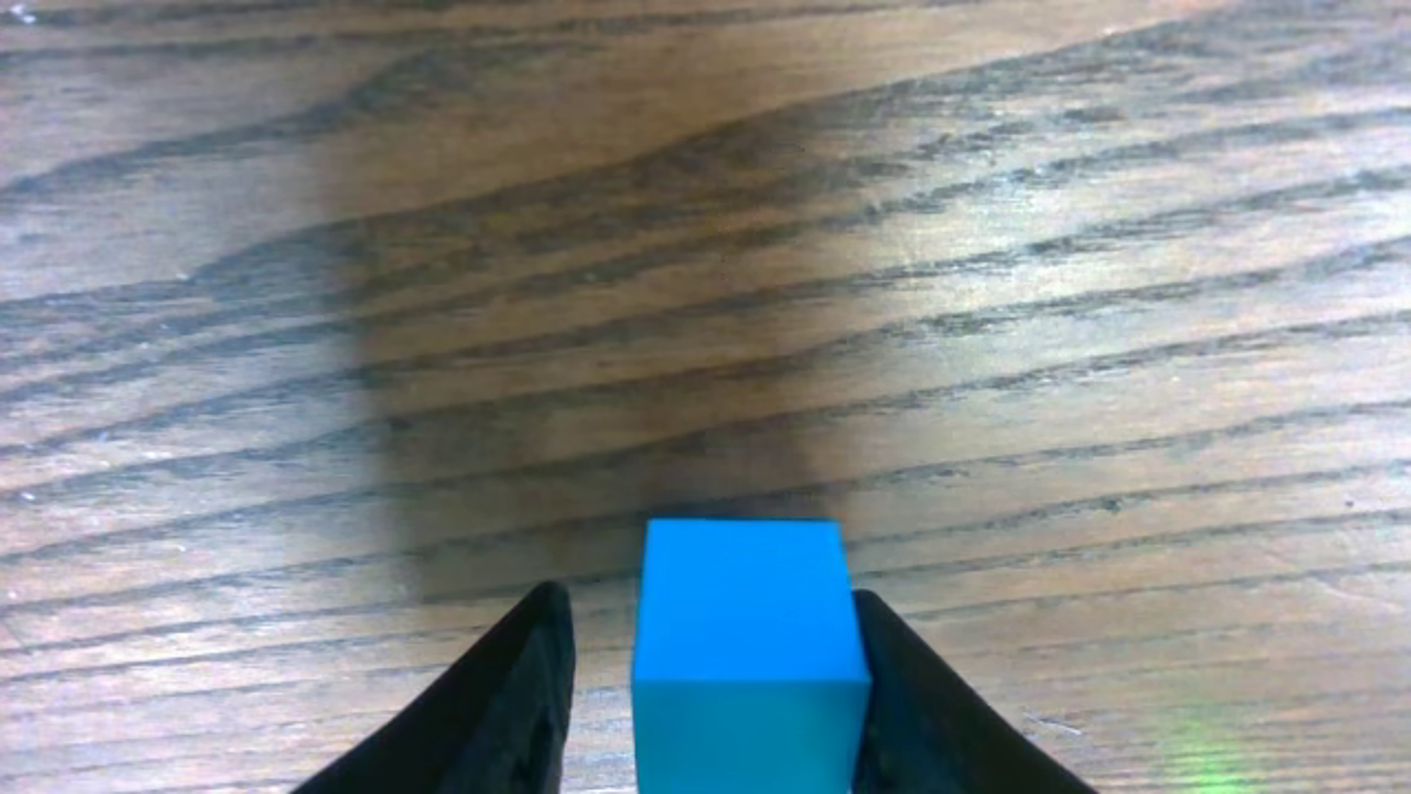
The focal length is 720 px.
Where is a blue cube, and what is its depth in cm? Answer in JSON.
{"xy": [752, 682], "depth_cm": 7.6}
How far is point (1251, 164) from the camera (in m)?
0.074
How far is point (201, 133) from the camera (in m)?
0.073
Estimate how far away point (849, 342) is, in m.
0.085
